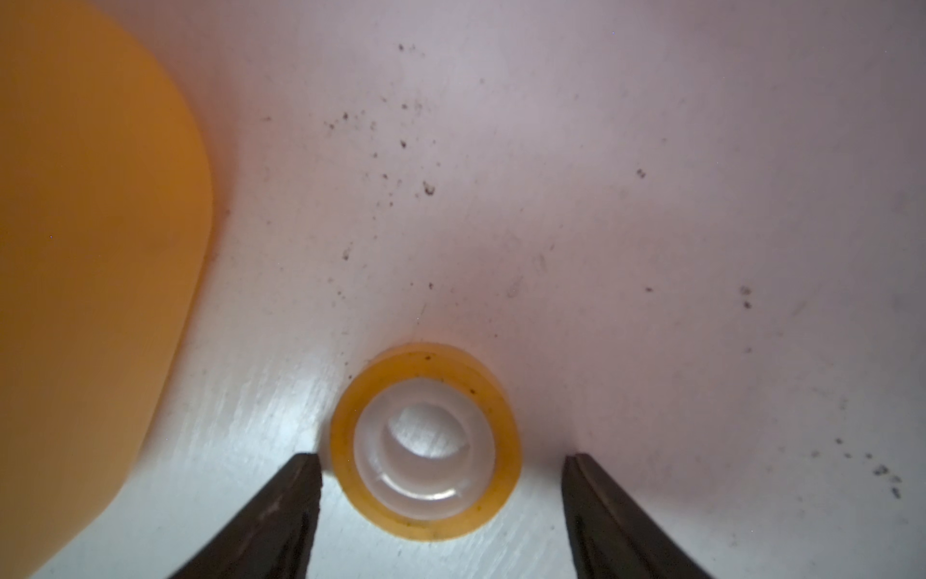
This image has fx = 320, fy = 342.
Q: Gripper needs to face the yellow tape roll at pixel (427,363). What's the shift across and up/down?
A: Left: 0.7 centimetres and up: 3.2 centimetres
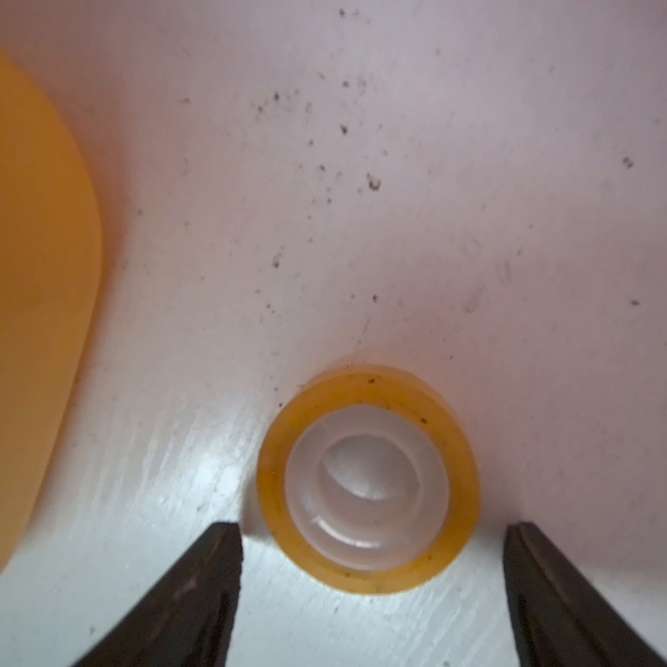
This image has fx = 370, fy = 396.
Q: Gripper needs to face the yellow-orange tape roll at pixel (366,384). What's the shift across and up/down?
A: Left: 0.5 centimetres and up: 3.9 centimetres
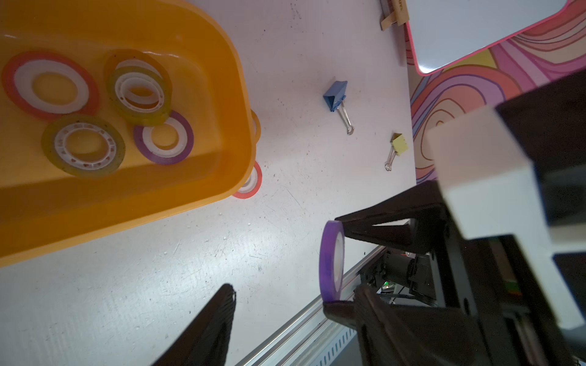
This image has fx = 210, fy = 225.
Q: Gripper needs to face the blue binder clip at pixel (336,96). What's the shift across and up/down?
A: Right: 7.7 centimetres and up: 4.8 centimetres
